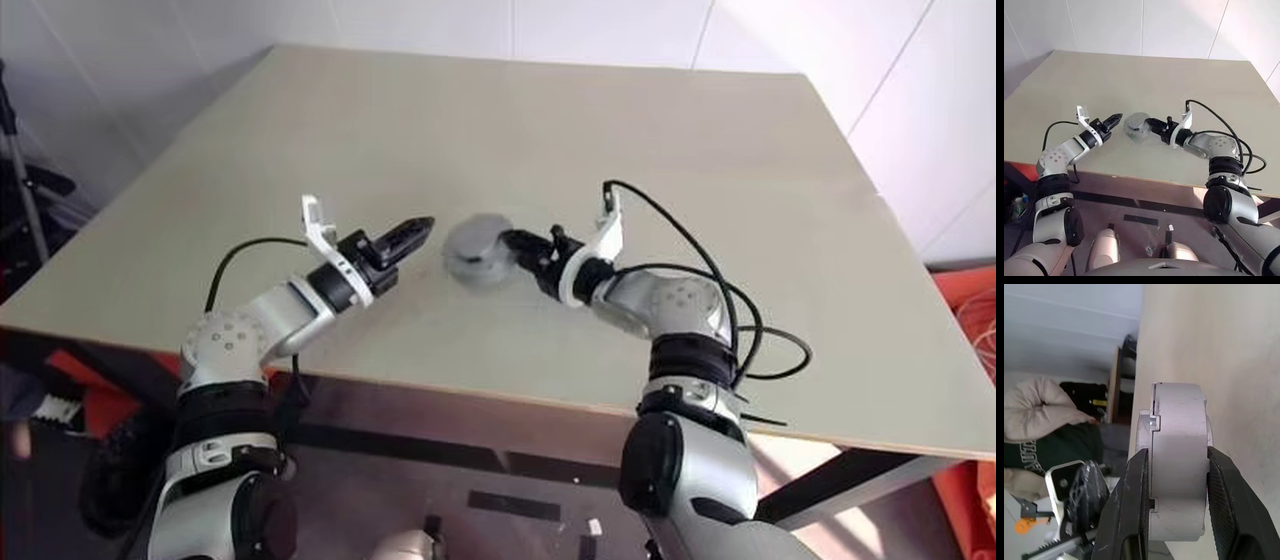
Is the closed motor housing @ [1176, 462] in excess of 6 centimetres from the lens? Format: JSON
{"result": true}
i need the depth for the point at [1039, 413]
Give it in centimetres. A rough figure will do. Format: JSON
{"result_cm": 115}
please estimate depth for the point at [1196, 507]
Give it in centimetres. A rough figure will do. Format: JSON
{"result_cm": 9}
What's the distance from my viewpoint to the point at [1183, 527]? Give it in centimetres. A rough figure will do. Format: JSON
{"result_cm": 10}
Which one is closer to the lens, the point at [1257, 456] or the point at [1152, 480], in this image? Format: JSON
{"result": "point at [1152, 480]"}
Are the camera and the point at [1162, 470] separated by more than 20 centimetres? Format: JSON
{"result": false}
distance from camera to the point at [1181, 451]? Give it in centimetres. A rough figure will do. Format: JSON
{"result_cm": 9}
